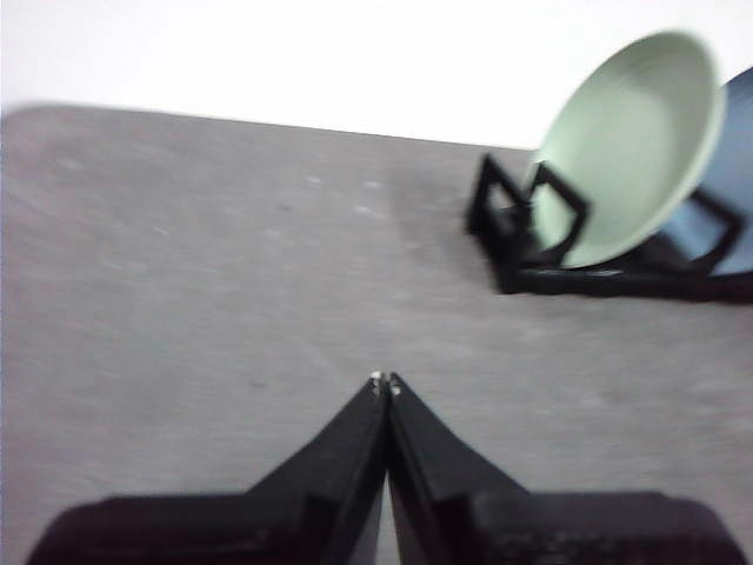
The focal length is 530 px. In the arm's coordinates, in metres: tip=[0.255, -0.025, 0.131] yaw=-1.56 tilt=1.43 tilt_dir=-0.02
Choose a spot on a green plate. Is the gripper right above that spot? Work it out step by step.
Green plate: at (631, 146)
Spot straight below the gripper: below the image
Offset right in the image ≈ 0.209 m
Offset up in the image ≈ 0.347 m
Image right, in the arm's axes = (cos(yaw), sin(yaw)) = (cos(-1.56), sin(-1.56)) = (0.011, -1.000)
Image up, in the arm's axes = (-sin(yaw), cos(yaw)) = (1.000, 0.011)
Move = offset right * image right + offset up * image up = 0.209 * (0.011, -1.000) + 0.347 * (1.000, 0.011) = (0.349, -0.205) m
Target = tip + move = (0.255, -0.025) + (0.349, -0.205) = (0.604, -0.230) m
Distance to move = sqrt(0.349^2 + (-0.205)^2) = 0.405 m
Lined up (within 0.02 m)? 0.405 >= 0.02, so no
